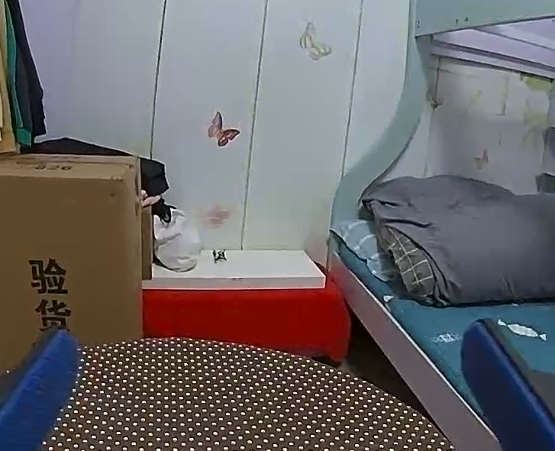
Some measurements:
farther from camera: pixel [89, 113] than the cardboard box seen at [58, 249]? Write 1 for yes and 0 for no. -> 1
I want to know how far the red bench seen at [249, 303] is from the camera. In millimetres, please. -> Around 1673 mm.
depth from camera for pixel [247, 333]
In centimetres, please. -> Around 170.7 cm.
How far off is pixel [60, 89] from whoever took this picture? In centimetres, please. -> Around 160.4 cm.
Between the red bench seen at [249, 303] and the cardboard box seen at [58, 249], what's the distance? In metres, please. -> Around 0.748 m.
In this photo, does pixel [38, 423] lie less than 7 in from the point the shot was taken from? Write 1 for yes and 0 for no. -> 1
